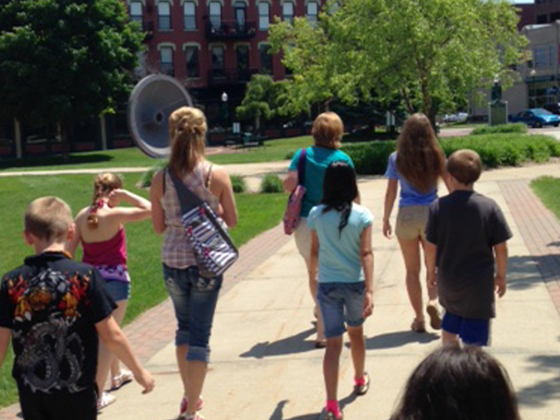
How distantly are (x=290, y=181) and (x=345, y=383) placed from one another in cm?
146

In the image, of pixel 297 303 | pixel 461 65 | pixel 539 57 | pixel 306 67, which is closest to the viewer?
pixel 297 303

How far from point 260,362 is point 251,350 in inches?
15.5

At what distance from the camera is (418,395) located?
1.76 meters

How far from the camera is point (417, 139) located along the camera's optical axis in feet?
21.0

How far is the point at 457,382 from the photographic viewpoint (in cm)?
173

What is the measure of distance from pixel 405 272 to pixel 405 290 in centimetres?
103

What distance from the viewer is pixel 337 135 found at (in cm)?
604

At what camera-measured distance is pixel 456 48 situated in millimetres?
25131

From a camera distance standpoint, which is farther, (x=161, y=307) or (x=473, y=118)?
(x=473, y=118)

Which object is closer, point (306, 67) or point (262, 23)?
point (306, 67)

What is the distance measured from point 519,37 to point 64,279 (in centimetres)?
2854

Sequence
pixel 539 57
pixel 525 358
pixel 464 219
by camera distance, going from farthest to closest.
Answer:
pixel 539 57 → pixel 525 358 → pixel 464 219

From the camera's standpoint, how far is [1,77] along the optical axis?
146 ft

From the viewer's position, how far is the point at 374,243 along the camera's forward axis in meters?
12.0

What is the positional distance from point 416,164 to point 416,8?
19514mm

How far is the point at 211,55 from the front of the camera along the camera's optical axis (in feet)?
202

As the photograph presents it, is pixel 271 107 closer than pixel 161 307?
No

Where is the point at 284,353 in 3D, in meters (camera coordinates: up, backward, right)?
(-1.12, -6.74, 0.04)

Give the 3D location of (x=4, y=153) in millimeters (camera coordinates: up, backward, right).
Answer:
(3545, -54025, -17159)

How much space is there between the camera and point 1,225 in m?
17.0

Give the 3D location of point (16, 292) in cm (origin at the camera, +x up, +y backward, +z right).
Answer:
(-34, -358, -109)

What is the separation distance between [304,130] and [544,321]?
55.8m
